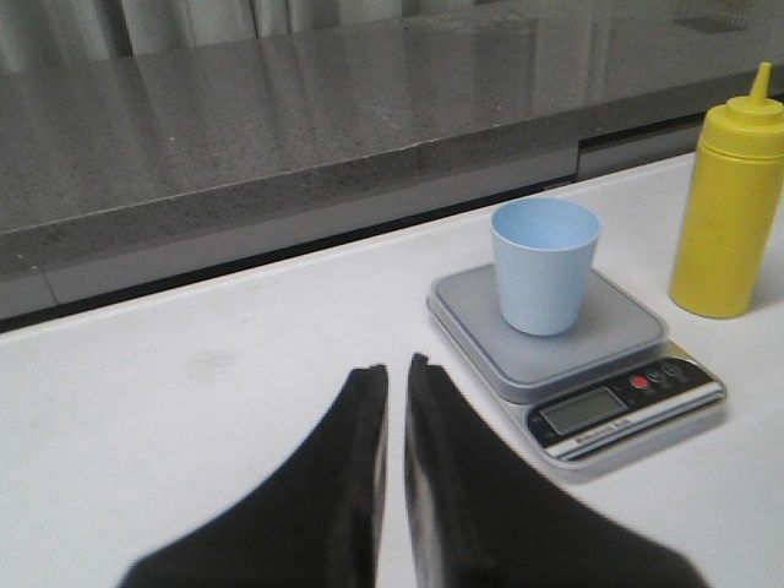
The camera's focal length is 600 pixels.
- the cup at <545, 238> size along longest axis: 4 inches
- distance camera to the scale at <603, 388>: 17 inches
